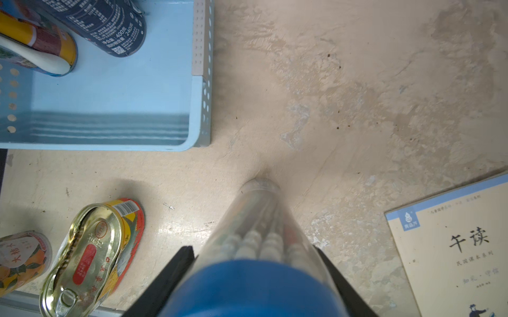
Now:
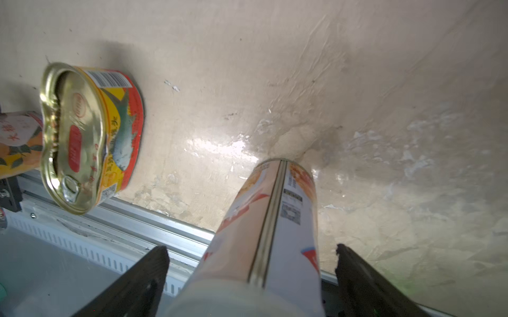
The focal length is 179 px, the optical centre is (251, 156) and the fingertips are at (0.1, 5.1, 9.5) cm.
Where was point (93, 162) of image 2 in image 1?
[100, 273]
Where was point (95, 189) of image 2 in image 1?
[96, 298]
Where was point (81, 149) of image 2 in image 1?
[92, 263]
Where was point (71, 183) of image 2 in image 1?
[68, 297]
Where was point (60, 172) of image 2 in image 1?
[59, 287]
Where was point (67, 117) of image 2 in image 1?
[86, 238]
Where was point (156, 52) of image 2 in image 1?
[160, 186]
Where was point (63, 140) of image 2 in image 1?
[74, 257]
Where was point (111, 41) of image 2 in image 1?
[127, 179]
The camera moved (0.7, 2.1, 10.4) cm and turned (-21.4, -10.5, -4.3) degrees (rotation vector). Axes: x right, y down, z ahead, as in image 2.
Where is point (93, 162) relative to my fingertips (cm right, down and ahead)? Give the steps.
Same point in image 1: (100, 273)
Lens distortion: small
Corrected for the turn = (100, 273) rotated by (21.4, 10.5, 4.3) degrees = (160, 178)
Shift in x = 160 - 93 = 67 px
Pixels from centre = 160 - 251 = -91 px
Depth = (focal length * move right - pixels from centre * move ahead) / shift = (179 * 0.7 - (-91) * 10.4) / 67 = (125.3 - (-946.4)) / 67 = 1071.7 / 67 = 16.0 cm
Right of the camera = (x - centre x) * depth / focal length = (93 - 251) * 16.0 / 179 = -14.1 cm
Down from the camera = (y - centre y) * depth / focal length = (162 - 156) * 16.0 / 179 = 0.5 cm
Offset = (right, down, depth) - fingertips = (-14.1, 0.5, 16.0) - (0.1, 5.1, 9.5) = (-14.2, -4.6, 6.5) cm
Between the fingers? no
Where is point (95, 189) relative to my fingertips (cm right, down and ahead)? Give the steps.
Same point in image 1: (96, 298)
Lens distortion: small
Corrected for the turn = (96, 298) rotated by (21.4, 10.5, 4.3) degrees = (160, 194)
Shift in x = 160 - 95 = 65 px
Pixels from centre = 160 - 251 = -91 px
Depth = (focal length * move right - pixels from centre * move ahead) / shift = (179 * 0.7 - (-91) * 10.4) / 65 = (125.3 - (-946.4)) / 65 = 1071.7 / 65 = 16.5 cm
Right of the camera = (x - centre x) * depth / focal length = (95 - 251) * 16.5 / 179 = -14.4 cm
Down from the camera = (y - centre y) * depth / focal length = (189 - 156) * 16.5 / 179 = 3.0 cm
Offset = (right, down, depth) - fingertips = (-14.4, 3.0, 16.5) - (0.1, 5.1, 9.5) = (-14.5, -2.1, 7.0) cm
Between the fingers? no
